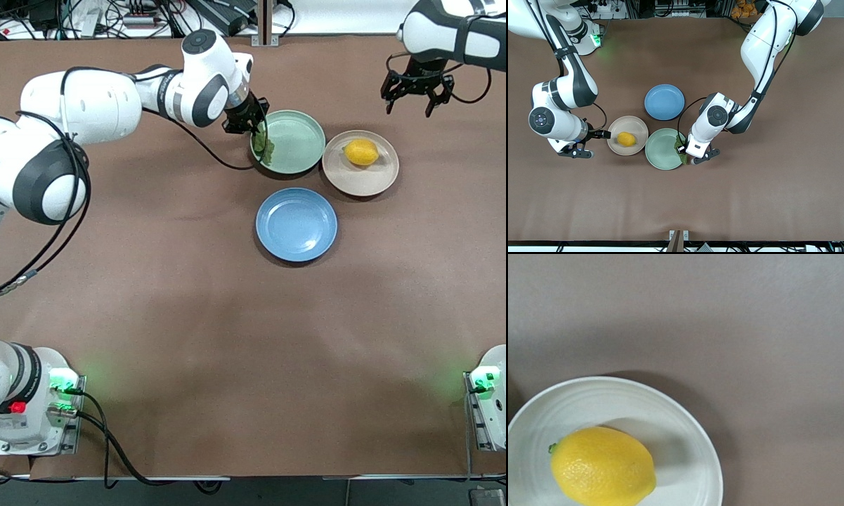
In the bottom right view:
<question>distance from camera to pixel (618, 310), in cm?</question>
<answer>28.2 cm.</answer>
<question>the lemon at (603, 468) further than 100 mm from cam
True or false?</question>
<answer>True.</answer>
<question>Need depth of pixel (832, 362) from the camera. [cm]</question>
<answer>26.6 cm.</answer>
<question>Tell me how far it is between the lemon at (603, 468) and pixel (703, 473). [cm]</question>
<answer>9.1 cm.</answer>
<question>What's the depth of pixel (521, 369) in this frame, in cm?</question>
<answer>30.4 cm.</answer>
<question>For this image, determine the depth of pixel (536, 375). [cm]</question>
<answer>30.4 cm.</answer>
